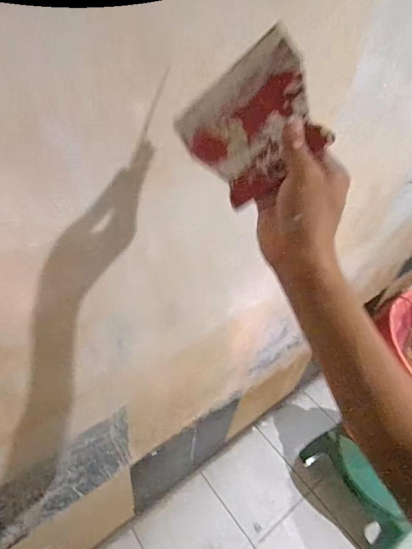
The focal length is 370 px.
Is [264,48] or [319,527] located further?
[319,527]

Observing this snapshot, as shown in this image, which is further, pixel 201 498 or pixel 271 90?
pixel 201 498

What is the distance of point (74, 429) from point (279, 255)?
20.88 inches

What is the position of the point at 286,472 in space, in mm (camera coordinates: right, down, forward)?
(307, 755, 1428)

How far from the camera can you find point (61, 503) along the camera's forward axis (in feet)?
2.655

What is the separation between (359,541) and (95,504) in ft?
2.971

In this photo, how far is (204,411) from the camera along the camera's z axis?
1023 mm

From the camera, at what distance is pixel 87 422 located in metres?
0.668

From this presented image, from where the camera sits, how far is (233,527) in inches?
50.21

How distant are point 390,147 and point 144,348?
0.688 meters

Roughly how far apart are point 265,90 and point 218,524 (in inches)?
54.51

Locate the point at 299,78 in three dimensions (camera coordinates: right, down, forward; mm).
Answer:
(76, -160, 306)

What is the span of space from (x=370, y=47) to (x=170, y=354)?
0.725 meters

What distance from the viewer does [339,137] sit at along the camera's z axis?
89.0 cm

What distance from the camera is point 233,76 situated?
0.330m

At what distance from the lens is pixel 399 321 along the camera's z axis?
1527 millimetres

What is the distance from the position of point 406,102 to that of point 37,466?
3.271 ft

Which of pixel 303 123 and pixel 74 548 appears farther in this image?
pixel 74 548

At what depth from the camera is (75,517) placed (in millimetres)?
1193

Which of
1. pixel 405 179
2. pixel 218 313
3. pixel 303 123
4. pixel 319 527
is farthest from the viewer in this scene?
pixel 319 527

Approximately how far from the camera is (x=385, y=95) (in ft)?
2.565

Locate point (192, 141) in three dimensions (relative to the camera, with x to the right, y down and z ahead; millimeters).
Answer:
(-13, -126, 357)

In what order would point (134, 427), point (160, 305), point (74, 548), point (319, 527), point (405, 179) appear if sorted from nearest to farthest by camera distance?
point (160, 305) → point (134, 427) → point (405, 179) → point (74, 548) → point (319, 527)
